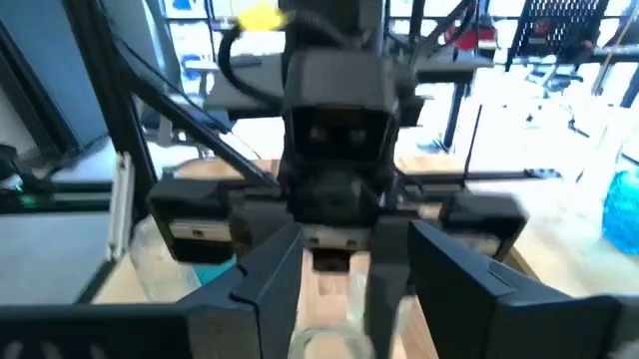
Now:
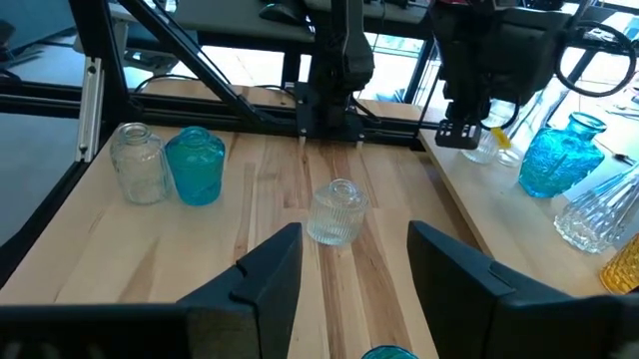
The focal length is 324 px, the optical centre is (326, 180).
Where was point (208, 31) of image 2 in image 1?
[237, 109]
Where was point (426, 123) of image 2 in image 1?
[473, 174]
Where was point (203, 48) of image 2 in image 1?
[235, 125]
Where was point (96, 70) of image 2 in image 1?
[125, 165]
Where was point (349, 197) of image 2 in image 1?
hidden
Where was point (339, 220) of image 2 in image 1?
hidden
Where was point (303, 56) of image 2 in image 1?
hidden
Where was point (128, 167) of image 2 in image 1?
[148, 266]
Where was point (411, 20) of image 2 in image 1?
[438, 68]
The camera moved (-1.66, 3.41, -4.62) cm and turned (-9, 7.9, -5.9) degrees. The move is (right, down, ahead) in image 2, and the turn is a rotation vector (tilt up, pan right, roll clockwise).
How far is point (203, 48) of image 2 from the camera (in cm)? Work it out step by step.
Same point in image 1: (235, 125)
Lens distortion: small
Without the rotation = (235, 125) rotated by (9, -7.9, 5.9) degrees = (189, 54)
Parallax in x = 189 - 203 = -14 px
Pixels from centre = 189 - 326 = -137 px
Depth = (focal length * move right - pixels from centre * move ahead) / parallax = (324 * (-1.66) - (-137) * (-4.62)) / (-14) = (-537.84 - 632.94) / (-14) = -1170.78 / (-14) = 83.6 cm
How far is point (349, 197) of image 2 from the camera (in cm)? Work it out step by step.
Same point in image 1: hidden, so can't triangulate
Depth by eye: about 38.8 cm
